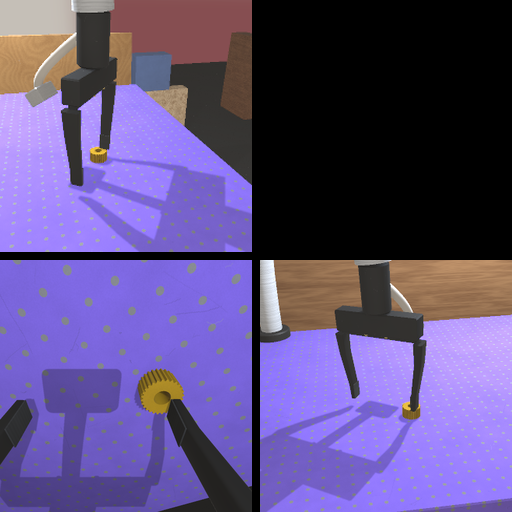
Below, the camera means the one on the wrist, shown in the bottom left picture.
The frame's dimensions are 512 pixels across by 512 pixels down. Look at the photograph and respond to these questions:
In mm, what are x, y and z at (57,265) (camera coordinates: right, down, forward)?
(-38, -67, 87)

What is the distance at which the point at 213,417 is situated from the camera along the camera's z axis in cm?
15.8

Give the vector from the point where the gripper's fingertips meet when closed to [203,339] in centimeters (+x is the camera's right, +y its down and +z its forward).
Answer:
(7.4, -4.8, -0.1)

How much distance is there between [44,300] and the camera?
9.4 cm

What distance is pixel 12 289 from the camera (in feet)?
0.294

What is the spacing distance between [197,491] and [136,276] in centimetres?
26.2

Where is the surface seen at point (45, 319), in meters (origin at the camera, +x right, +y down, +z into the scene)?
(-0.053, -0.043, 0.100)

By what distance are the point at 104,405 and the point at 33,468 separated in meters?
0.128

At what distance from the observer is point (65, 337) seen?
0.352 ft

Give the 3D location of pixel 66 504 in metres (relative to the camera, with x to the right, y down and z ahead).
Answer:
(-0.088, 0.176, 0.232)

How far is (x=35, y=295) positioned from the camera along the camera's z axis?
9.3 centimetres

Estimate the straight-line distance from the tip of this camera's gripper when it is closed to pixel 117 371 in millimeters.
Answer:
32

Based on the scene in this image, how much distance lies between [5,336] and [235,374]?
17.2 cm

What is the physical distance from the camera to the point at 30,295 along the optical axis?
0.303 ft

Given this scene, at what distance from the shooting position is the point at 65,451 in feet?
0.556

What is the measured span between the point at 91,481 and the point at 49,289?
211 millimetres

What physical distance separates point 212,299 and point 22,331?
0.403 ft

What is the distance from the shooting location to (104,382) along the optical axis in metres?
0.128

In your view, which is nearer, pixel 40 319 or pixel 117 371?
pixel 40 319

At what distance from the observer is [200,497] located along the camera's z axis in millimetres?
239

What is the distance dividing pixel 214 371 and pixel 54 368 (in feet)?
0.403

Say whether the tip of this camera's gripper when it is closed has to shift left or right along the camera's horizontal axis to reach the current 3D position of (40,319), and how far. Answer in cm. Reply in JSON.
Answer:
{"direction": "left", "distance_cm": 3.5}
